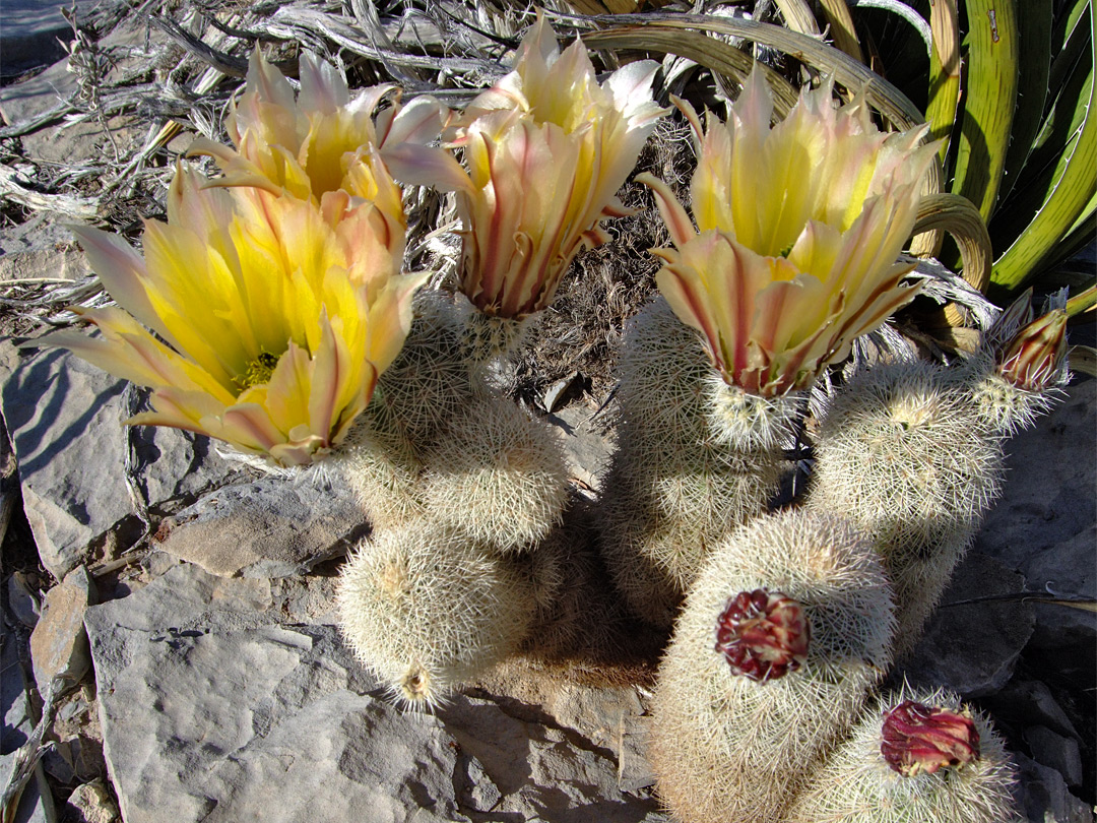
the ribbed cactus body at column 681, row 462 width estimate:
5 centimeters
grip width for the cactus at column 933, row 450:
6 centimeters
the yellow flower at column 249, row 317 compared to the ribbed cactus body at column 681, row 462, nearer:
The yellow flower
the yellow flower at column 249, row 317 width across:
8 centimeters
3D dist the cactus at column 933, row 450 to the ribbed cactus body at column 681, row 462:
8 centimeters
